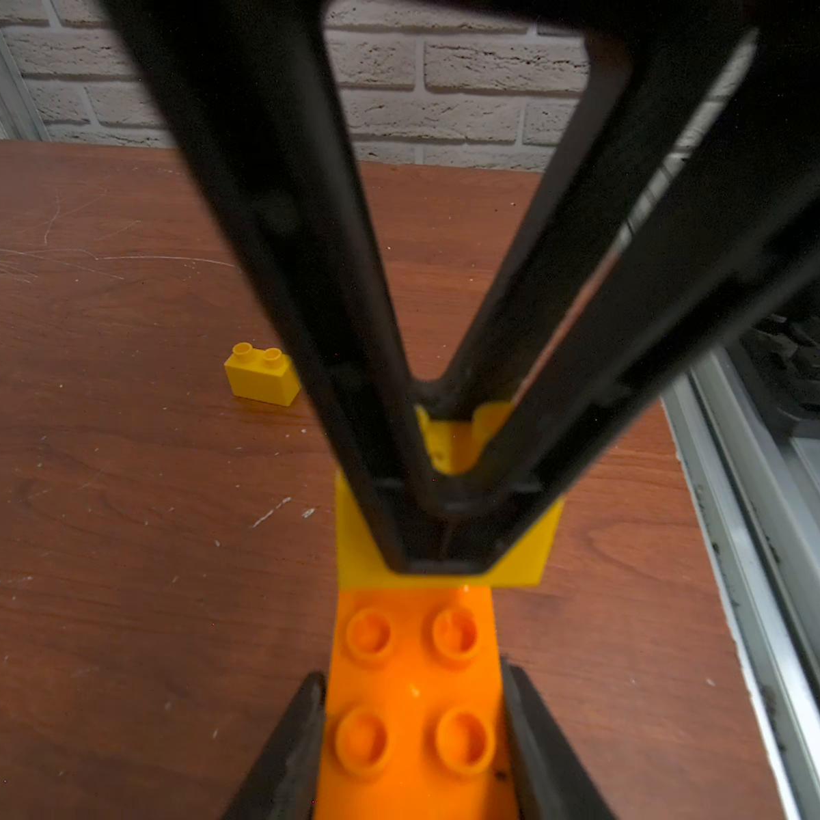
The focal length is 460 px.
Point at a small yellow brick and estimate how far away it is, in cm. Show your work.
Pixel: (260, 371)
Opposite edges: (257, 399), (267, 349)
Apparent size = √((267 - 257)² + (399 - 349)²) = 51 px
Real size ≈ 2.5 cm
Depth = focal length · real size / apparent size = 460 · 2.5 / 51 = 22.5 cm
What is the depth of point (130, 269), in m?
0.326
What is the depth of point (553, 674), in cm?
14.5
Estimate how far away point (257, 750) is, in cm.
13.0
